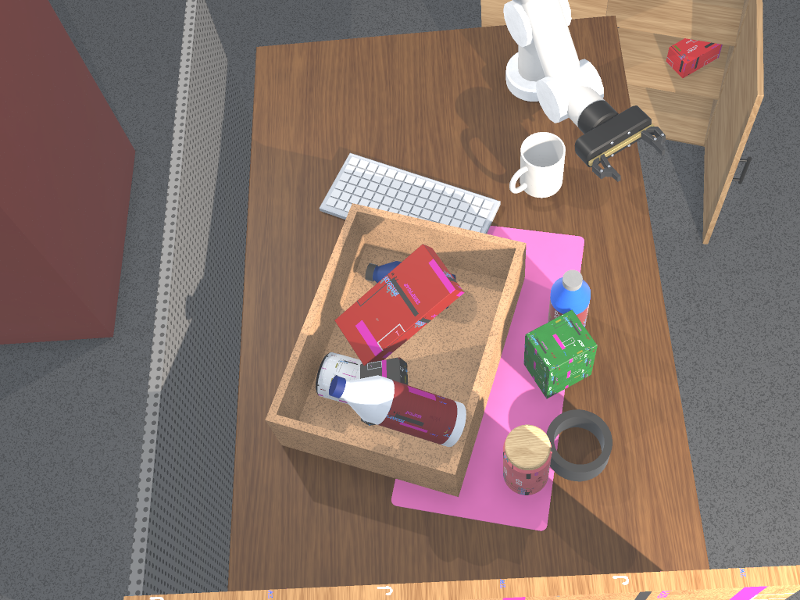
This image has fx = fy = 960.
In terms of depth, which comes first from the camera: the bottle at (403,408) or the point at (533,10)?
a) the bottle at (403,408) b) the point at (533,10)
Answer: a) the bottle at (403,408)
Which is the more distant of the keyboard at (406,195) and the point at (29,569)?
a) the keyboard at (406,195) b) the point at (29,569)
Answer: b) the point at (29,569)
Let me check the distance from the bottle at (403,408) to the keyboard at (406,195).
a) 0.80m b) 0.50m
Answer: b) 0.50m
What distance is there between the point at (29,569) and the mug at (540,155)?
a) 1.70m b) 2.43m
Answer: a) 1.70m
